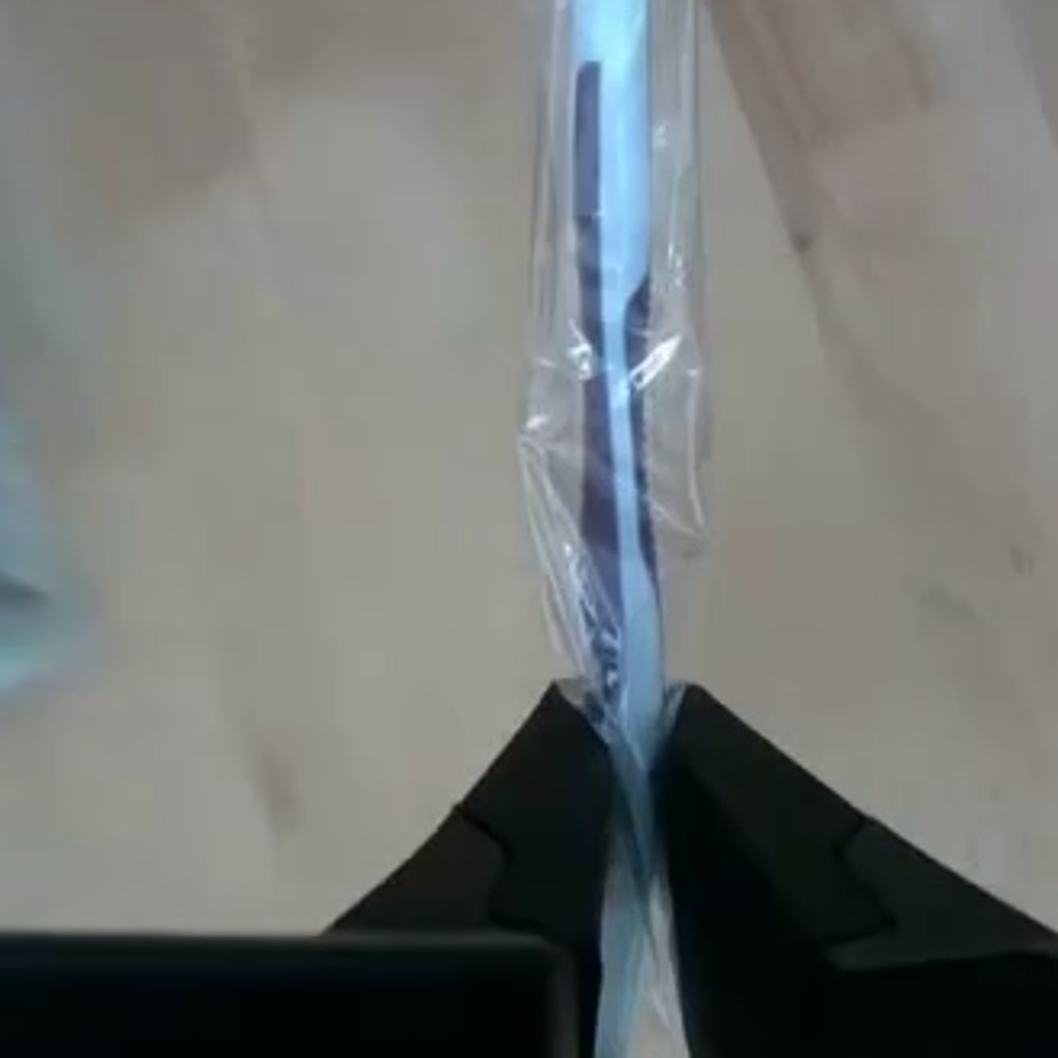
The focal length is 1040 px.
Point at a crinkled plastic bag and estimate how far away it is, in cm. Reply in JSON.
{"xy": [638, 114], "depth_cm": 19.6}
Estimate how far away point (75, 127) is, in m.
0.221
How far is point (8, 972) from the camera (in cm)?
3.5
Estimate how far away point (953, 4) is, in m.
0.184
